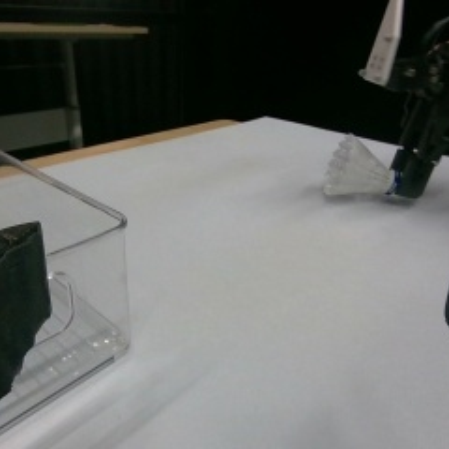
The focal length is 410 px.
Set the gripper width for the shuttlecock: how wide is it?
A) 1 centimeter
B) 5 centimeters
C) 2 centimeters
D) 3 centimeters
B)
